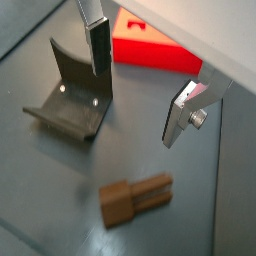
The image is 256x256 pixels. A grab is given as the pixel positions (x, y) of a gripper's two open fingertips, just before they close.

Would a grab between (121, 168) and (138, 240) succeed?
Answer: Yes

